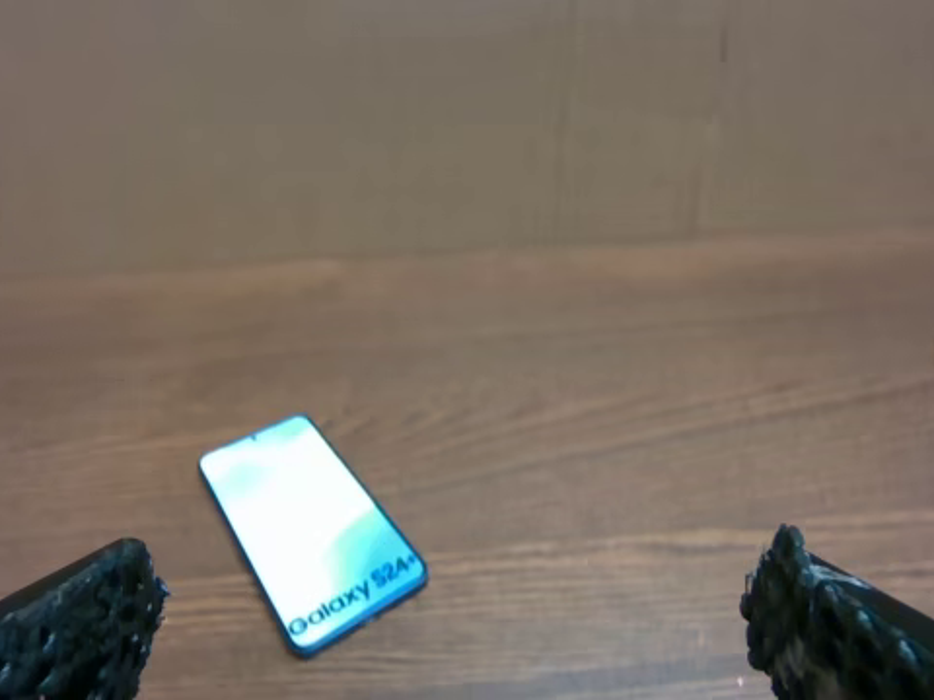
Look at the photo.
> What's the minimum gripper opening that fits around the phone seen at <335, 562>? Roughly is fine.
~7 centimetres
